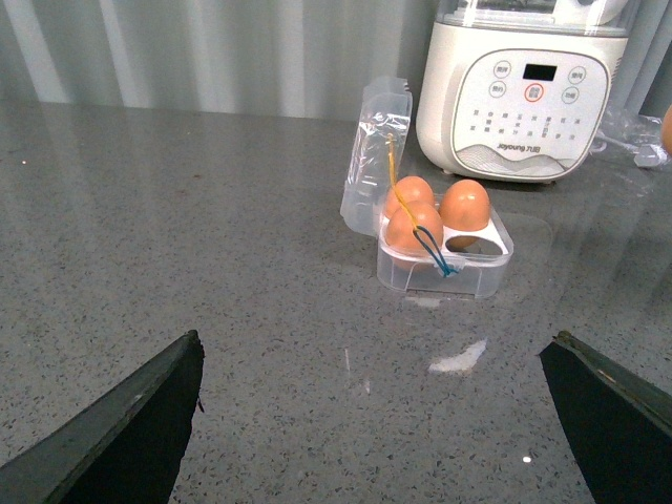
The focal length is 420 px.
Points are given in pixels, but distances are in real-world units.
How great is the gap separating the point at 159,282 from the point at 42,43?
655 millimetres

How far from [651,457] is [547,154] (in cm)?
44.8

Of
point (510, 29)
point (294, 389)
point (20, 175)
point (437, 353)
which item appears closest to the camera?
point (294, 389)

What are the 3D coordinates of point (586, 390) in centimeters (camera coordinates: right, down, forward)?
(5.2, 2.7, 8.6)

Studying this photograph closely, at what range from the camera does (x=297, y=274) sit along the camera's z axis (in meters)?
0.329

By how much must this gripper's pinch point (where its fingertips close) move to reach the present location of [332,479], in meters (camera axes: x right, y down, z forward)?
(-0.010, 0.081, 0.091)

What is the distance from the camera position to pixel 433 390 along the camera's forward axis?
24.0 cm

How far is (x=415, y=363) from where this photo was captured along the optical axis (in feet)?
0.838

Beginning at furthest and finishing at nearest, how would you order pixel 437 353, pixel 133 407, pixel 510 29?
1. pixel 510 29
2. pixel 437 353
3. pixel 133 407

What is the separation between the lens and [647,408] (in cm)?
7.2

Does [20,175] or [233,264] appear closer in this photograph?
[233,264]

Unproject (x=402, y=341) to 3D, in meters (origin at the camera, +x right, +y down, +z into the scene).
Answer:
(0.043, 0.054, 0.272)

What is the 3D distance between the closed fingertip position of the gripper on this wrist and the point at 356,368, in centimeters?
15.5

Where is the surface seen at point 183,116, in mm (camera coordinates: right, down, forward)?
(-262, -245, 716)

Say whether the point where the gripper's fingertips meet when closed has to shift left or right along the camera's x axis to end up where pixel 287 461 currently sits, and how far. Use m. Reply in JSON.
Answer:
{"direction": "left", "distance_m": 0.032}

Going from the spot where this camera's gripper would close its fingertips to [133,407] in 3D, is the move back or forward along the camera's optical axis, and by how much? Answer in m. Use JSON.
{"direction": "back", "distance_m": 0.030}

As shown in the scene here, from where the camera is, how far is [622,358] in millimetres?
268

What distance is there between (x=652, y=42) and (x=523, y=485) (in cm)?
71.8

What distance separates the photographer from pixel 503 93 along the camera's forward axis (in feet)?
1.412

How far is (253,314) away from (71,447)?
0.736 feet

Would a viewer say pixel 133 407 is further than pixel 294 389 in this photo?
No

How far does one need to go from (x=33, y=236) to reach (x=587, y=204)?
22.26 inches

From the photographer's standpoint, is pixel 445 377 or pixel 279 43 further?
pixel 279 43

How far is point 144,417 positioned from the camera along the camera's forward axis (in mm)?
74

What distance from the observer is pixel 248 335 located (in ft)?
0.885

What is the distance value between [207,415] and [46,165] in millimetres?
443

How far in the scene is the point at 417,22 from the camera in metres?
0.649
